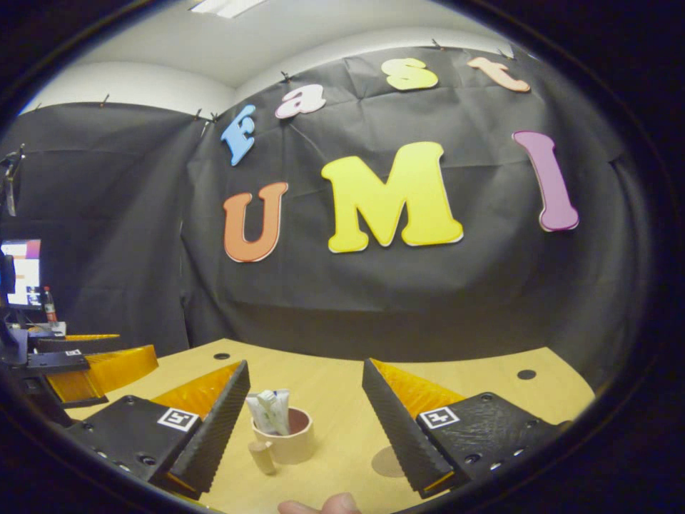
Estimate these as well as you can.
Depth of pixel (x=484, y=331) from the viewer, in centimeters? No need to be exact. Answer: About 46cm
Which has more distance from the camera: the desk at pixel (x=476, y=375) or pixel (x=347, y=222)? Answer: Pixel (x=347, y=222)
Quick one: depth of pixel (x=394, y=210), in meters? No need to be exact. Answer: About 0.57m
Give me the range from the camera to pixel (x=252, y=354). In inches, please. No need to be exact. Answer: About 25in
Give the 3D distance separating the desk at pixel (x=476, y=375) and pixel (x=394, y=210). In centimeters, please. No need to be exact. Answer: About 51cm
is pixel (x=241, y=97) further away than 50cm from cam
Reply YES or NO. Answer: YES
